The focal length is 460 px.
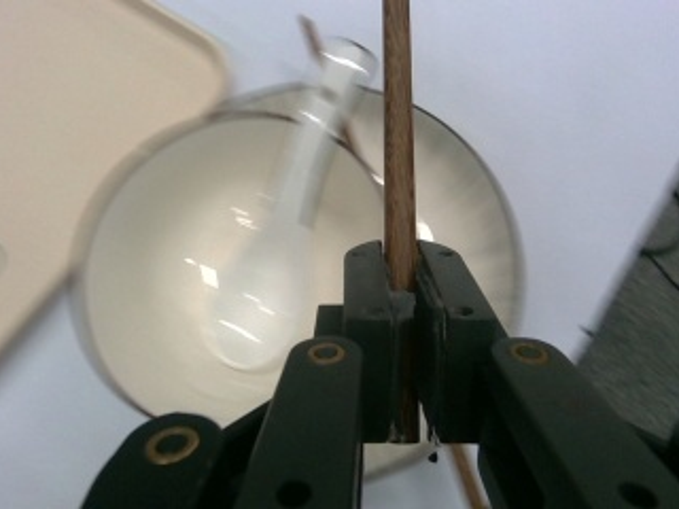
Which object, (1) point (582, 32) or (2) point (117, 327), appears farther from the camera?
(1) point (582, 32)

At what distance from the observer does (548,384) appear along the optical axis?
0.062m

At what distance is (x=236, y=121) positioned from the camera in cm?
18.0

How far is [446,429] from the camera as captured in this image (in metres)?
0.078

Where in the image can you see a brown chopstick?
[397,128]

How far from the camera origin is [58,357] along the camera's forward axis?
23.6 cm

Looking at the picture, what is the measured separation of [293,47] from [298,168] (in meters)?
0.139

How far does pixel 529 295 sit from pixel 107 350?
0.185 meters

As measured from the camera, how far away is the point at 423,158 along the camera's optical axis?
0.227 metres

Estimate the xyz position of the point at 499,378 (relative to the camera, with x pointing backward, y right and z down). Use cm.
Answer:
(-6.7, 2.4, 1.8)

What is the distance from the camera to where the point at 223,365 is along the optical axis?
0.196 m

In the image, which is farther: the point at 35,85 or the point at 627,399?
the point at 627,399

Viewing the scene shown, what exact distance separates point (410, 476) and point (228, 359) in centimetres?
9.7

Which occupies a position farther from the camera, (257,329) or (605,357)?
(605,357)

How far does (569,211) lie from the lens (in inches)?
9.25

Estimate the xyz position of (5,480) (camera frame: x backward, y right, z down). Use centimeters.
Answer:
(-22.2, -15.6, 10.6)

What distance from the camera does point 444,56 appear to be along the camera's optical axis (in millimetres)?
266

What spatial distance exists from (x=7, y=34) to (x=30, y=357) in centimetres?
20.4
